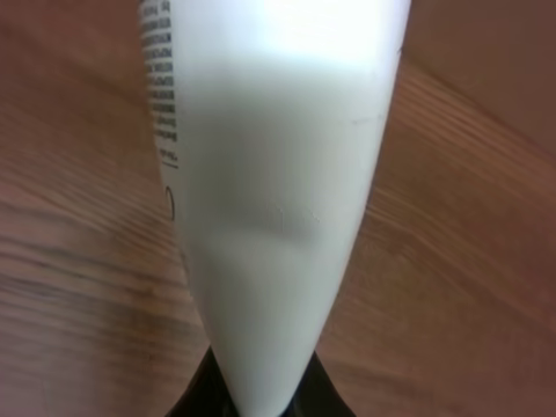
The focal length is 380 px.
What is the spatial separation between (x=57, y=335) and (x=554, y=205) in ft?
1.396

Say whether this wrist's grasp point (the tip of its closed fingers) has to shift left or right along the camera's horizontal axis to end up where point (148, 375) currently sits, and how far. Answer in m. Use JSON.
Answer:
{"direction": "left", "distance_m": 0.072}

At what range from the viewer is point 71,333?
0.691 ft

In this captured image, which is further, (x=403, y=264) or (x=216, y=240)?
(x=403, y=264)

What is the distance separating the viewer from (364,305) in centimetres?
27.8

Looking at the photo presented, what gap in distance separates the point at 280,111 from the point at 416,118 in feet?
0.992

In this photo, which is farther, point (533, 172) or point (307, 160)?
point (533, 172)

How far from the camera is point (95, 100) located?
0.242 m

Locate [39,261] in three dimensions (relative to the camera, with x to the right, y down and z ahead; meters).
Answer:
(-0.139, 0.031, 0.212)

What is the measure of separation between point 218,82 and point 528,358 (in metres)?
0.366

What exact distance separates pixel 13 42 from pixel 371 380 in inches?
13.01

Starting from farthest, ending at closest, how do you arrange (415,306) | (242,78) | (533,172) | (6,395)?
(533,172)
(415,306)
(6,395)
(242,78)

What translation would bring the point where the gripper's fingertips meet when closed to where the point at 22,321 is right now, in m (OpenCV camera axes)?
(-0.139, 0.029, 0.109)

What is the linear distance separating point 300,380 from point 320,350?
0.684 feet

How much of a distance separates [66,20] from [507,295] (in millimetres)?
401

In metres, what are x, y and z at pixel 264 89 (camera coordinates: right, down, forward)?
(-0.002, -0.019, 0.060)

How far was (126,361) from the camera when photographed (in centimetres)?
21.7

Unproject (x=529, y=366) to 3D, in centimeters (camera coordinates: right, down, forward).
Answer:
(20.7, 13.0, 31.6)

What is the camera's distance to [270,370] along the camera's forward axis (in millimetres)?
66

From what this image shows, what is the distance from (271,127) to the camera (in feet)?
0.201

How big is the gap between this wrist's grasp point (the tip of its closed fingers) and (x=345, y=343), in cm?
18.9

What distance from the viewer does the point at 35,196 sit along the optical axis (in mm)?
218

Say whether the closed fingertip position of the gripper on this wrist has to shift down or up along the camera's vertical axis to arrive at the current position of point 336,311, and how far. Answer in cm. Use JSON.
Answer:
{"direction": "down", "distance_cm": 3.8}

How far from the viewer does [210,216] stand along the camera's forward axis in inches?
2.62

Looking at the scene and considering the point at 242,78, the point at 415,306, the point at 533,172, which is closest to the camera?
the point at 242,78

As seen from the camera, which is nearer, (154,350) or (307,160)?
(307,160)

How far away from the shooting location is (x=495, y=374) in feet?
0.996
